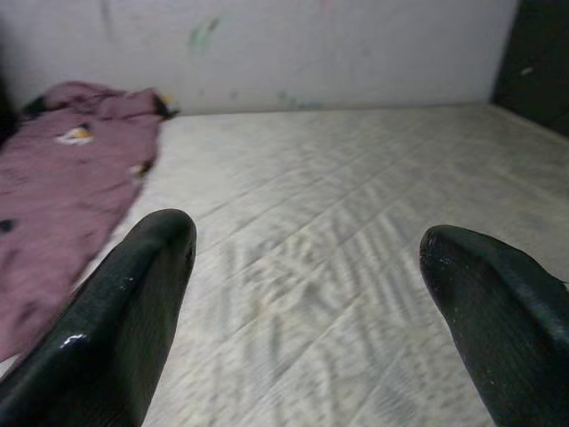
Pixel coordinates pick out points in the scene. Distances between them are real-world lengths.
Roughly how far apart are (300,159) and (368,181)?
211mm

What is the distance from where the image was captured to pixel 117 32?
1196mm

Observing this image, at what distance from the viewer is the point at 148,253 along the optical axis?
7.4cm

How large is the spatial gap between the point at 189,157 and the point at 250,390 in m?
0.730

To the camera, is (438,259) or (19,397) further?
(438,259)

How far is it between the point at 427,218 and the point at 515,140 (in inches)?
24.13

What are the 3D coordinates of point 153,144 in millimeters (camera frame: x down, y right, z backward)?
(-198, -392, -1051)

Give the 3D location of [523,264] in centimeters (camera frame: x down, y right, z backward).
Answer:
(1.0, 4.6, -7.0)

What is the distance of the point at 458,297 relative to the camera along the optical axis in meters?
0.084

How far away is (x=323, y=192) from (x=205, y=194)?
0.910ft

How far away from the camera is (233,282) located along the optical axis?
23.72 inches

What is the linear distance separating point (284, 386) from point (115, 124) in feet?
3.324

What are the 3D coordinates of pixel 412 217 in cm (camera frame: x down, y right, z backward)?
(1.1, 26.5, -76.1)

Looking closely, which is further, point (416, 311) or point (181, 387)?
point (416, 311)

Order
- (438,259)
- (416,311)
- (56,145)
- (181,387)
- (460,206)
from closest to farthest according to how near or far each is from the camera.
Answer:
(438,259) < (181,387) < (416,311) < (460,206) < (56,145)

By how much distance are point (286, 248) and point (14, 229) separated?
53.6 centimetres

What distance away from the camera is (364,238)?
698mm

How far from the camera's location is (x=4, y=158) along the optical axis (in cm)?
95.5

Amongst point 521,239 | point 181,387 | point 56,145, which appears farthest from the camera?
point 56,145

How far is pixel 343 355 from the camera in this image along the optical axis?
48.2cm

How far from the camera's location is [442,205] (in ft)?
2.636

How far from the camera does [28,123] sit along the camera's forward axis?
3.806 feet

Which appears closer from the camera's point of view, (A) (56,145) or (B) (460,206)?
(B) (460,206)
